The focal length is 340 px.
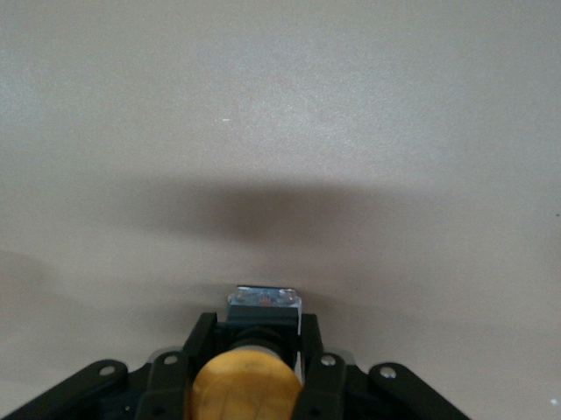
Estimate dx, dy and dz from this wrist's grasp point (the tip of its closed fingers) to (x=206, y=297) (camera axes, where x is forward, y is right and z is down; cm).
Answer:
(2.3, -3.1, -1.2)

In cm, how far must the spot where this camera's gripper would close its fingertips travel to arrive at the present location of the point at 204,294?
4.2

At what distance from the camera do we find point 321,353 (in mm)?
122

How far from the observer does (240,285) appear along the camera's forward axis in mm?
185

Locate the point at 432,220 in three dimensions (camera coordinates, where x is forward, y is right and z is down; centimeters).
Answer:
(17.7, 7.8, 0.5)

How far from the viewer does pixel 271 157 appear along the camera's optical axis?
0.174 metres

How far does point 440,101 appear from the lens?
0.167 metres

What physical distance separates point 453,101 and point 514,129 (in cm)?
3.4

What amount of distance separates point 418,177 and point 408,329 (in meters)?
0.084

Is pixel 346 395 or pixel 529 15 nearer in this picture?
pixel 346 395

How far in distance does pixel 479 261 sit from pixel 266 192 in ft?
0.388

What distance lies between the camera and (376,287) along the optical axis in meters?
0.183

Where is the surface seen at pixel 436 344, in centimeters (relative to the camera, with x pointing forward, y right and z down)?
(18.7, 8.6, 7.4)

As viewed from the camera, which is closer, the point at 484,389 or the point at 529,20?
the point at 529,20

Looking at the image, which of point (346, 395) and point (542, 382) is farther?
point (542, 382)

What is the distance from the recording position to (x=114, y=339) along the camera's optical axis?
0.634ft

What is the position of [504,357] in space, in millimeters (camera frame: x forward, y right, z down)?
(187, 123, 81)

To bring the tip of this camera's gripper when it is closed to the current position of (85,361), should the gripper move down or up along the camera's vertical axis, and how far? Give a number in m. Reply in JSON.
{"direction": "down", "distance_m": 0.028}

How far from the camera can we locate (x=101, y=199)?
0.181 m

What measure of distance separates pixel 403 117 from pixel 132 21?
143mm

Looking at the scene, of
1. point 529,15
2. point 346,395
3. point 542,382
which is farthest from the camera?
point 542,382

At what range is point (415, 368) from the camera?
18.9cm

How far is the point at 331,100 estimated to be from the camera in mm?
169

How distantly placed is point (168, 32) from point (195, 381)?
15.8 cm

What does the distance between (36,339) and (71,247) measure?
6.2 centimetres

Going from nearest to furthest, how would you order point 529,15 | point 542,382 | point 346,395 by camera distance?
point 346,395, point 529,15, point 542,382

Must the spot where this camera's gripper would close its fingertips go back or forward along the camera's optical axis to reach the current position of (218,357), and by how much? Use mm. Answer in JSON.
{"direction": "back", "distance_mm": 50}
